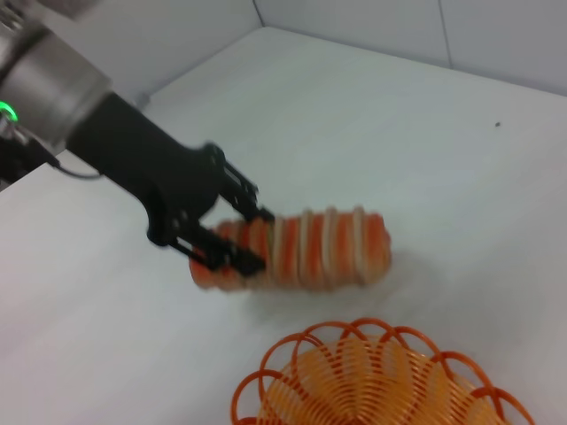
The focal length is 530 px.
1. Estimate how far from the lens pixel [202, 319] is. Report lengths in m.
Around 0.43 m
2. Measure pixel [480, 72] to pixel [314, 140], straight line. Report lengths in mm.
Around 173 mm
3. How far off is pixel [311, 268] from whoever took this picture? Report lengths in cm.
Around 34 cm
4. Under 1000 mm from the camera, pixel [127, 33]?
Yes
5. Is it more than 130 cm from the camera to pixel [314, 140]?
No
